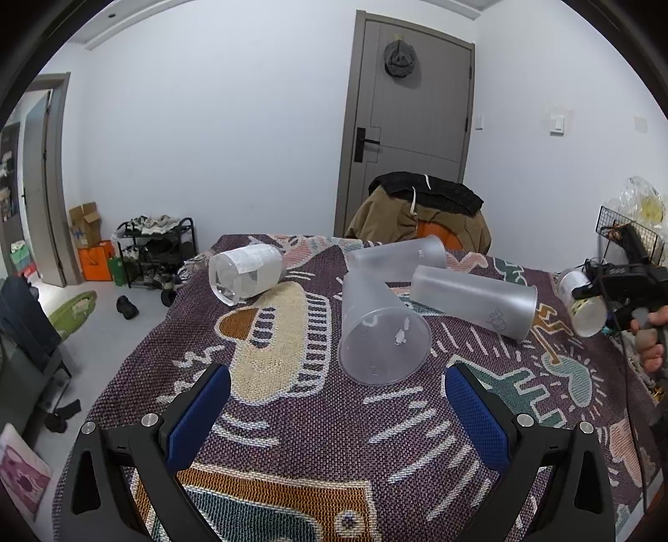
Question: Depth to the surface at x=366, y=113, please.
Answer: approx. 1.339 metres

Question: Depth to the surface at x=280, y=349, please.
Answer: approx. 0.271 metres

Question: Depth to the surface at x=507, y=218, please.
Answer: approx. 1.153 metres

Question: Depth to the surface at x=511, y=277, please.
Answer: approx. 0.490 metres

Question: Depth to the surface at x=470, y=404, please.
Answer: approx. 0.081 metres

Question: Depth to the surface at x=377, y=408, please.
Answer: approx. 0.216 metres

